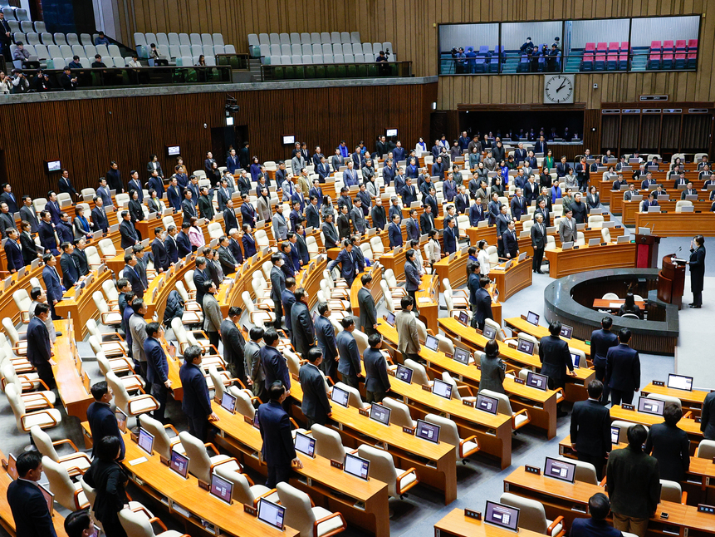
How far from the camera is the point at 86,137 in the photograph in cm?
2024

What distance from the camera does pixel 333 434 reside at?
704cm

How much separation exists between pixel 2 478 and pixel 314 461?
105 inches

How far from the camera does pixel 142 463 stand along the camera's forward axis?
704cm

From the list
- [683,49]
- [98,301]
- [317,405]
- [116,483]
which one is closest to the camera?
[116,483]

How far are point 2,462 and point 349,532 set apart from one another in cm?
323

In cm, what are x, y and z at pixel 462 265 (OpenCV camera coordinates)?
(221, -6, 1581)

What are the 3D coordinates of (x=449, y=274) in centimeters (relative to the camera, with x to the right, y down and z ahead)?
(188, 13, 1526)

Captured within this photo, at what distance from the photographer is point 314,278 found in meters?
14.3

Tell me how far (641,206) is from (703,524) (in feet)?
49.6

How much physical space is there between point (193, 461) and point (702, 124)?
26497mm

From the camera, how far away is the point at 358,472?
22.4 feet

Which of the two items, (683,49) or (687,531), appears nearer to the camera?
(687,531)

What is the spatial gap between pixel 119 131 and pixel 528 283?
39.3 ft

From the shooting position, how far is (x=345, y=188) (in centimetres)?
2081

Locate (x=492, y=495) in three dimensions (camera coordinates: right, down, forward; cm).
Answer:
(139, 233, 760)

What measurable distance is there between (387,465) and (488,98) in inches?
986

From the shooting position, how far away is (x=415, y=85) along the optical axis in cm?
2929

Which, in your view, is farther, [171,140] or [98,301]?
[171,140]

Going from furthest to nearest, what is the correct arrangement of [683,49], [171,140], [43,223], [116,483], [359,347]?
[683,49] → [171,140] → [43,223] → [359,347] → [116,483]

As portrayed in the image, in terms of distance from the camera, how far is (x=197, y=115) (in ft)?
77.0

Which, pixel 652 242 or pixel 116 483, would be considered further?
pixel 652 242

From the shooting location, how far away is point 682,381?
8.76 m
